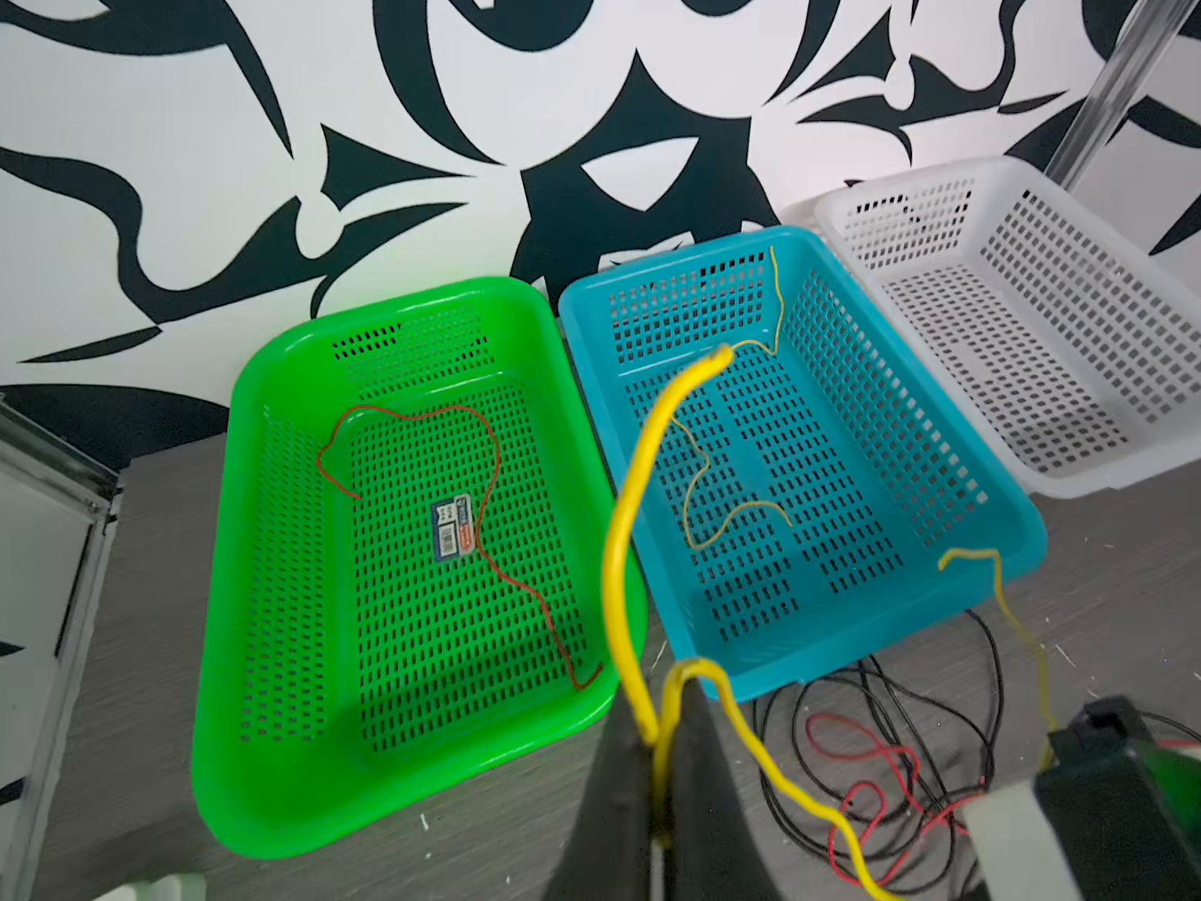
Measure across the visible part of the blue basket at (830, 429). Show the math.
Real span ≈ 35.7 cm
Edge pixels: (724, 238), (881, 648)
Span in the image = √((881 - 724)² + (648 - 238)²) = 439 px
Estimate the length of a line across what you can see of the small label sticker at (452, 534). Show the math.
Real span ≈ 5.0 cm
Edge pixels: (448, 499), (456, 557)
Span in the image = √((456 - 448)² + (557 - 499)²) = 59 px
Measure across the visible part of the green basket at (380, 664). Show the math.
Real span ≈ 37.0 cm
Edge pixels: (392, 301), (407, 804)
Span in the image = √((407 - 392)² + (804 - 301)²) = 503 px
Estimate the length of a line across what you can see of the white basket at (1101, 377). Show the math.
Real span ≈ 35.7 cm
Edge pixels: (941, 165), (1182, 463)
Span in the image = √((1182 - 941)² + (463 - 165)²) = 383 px
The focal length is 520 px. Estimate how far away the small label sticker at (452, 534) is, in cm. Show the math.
Distance = focal length · real span / span in the image = 520 · 5.0 / 59 = 44.1 cm
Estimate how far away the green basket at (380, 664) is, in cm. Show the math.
Distance = focal length · real span / span in the image = 520 · 37.0 / 503 = 38.3 cm
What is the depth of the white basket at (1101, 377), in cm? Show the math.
Distance = focal length · real span / span in the image = 520 · 35.7 / 383 = 48.5 cm
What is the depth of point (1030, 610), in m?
0.42
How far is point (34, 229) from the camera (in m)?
0.37
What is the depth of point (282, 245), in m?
0.44
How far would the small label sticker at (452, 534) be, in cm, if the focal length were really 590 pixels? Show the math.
Distance = focal length · real span / span in the image = 590 · 5.0 / 59 = 50.0 cm
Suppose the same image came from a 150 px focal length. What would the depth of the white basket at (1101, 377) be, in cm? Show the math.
Distance = focal length · real span / span in the image = 150 · 35.7 / 383 = 14.0 cm
